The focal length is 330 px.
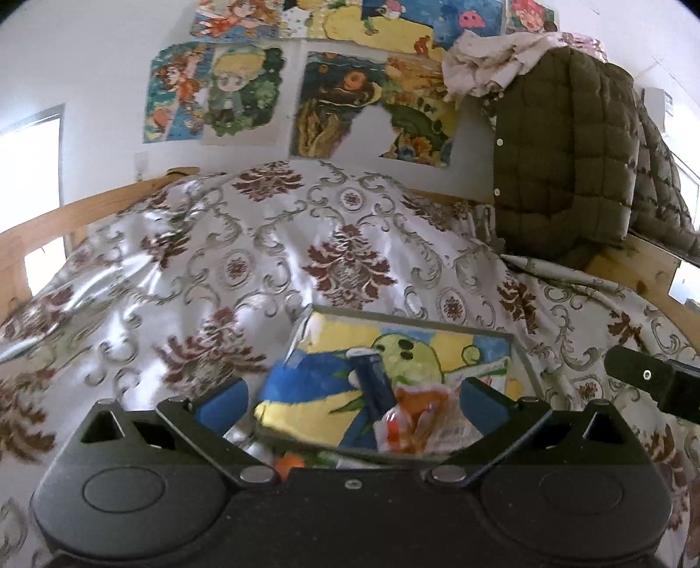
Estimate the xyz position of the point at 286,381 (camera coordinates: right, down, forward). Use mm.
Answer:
(-84, 98, 394)

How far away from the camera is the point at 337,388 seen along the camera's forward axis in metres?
0.422

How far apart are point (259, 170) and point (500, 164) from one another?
24.51 inches

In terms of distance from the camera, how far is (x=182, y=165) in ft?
3.090

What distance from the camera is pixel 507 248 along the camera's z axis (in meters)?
0.807

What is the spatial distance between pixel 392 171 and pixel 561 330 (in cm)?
73.9

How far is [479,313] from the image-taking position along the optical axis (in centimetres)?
58.4

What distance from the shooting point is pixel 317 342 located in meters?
0.490

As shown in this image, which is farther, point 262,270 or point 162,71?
point 162,71

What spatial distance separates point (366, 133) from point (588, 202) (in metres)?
0.703

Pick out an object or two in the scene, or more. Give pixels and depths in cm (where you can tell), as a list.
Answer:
- shallow clear tray [517, 351]
- white wrapper [481, 374]
- dark blue packet [372, 380]: 43.1 cm

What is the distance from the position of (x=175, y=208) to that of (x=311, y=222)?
0.338 m

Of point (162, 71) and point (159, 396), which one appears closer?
point (159, 396)

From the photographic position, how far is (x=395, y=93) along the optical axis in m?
0.899

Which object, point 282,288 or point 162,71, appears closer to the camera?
point 282,288

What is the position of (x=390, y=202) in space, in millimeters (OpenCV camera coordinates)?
(80, -219, 699)

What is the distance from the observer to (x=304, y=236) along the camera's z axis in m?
0.606

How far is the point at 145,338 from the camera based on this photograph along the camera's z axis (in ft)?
1.240
